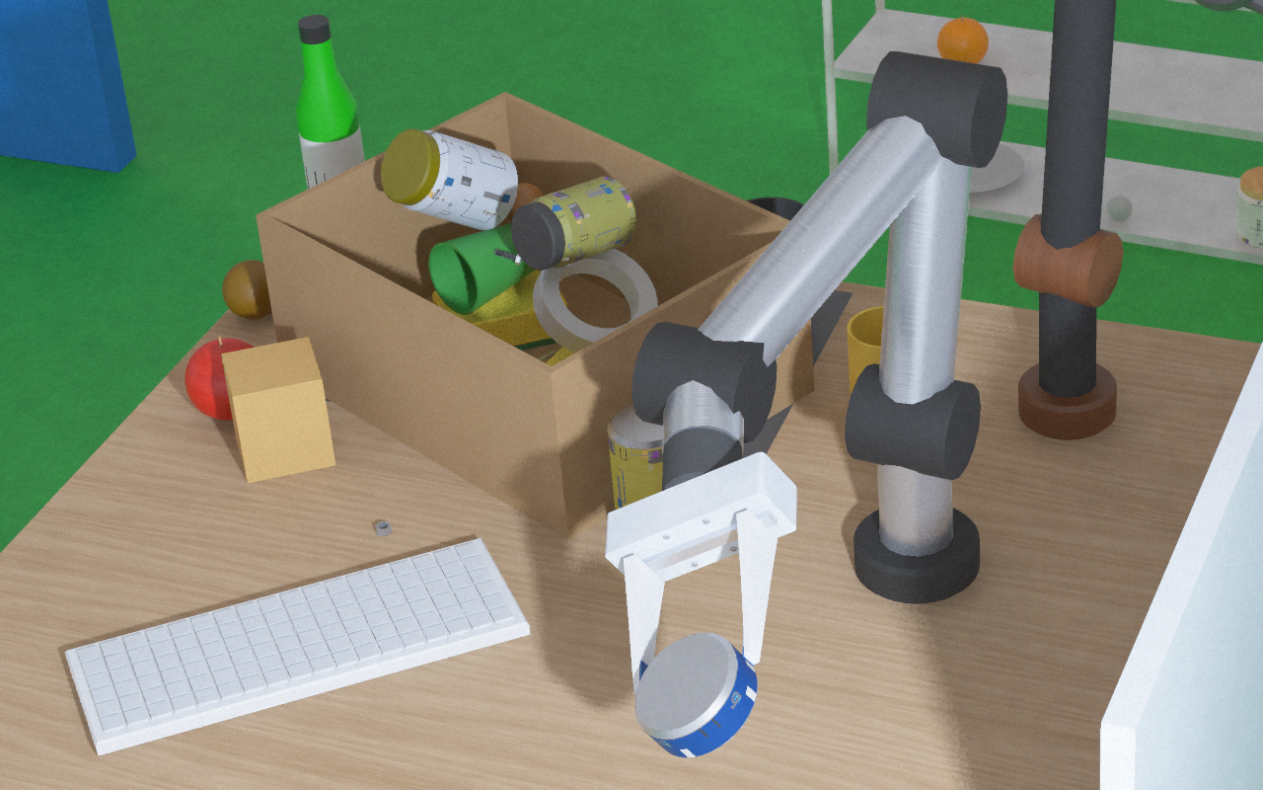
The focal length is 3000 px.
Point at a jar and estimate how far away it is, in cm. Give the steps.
Position in the image: (573, 223)
Endpoints: (514, 243), (632, 204)
Apparent size = sqrt((632 - 514)**2 + (243 - 204)**2) = 124 px
True size ~ 11.2 cm
Depth = focal length * true size / apparent size = 3000 * 11.2 / 124 = 271.0 cm
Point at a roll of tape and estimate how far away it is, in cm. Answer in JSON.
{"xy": [601, 267], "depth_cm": 273.4}
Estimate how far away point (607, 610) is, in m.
2.461
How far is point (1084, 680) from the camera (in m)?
2.340
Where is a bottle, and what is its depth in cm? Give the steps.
Position in the image: (325, 108)
Endpoints: (297, 103), (351, 95)
Apparent size = sqrt((351 - 297)**2 + (103 - 95)**2) = 55 px
True size ~ 5.3 cm
Depth = focal length * true size / apparent size = 3000 * 5.3 / 55 = 289.1 cm
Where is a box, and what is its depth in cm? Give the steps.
Position in the image: (278, 409)
Endpoints: (266, 344), (291, 474)
Apparent size = sqrt((291 - 266)**2 + (474 - 344)**2) = 132 px
True size ~ 11.7 cm
Depth = focal length * true size / apparent size = 3000 * 11.7 / 132 = 265.9 cm
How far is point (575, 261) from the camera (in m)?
2.679
